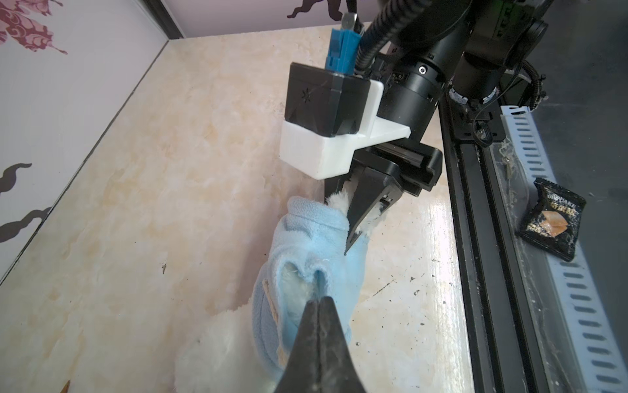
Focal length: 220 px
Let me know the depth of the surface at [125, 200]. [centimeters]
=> Approximately 40.4 cm.
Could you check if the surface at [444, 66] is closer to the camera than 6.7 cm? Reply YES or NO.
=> NO
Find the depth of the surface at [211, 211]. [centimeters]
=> That's 36.4 cm.
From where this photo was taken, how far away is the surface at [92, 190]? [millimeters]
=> I'd say 429 mm.
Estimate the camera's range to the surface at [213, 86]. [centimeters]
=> Maybe 51.3 cm.
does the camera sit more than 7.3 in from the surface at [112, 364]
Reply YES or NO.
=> YES
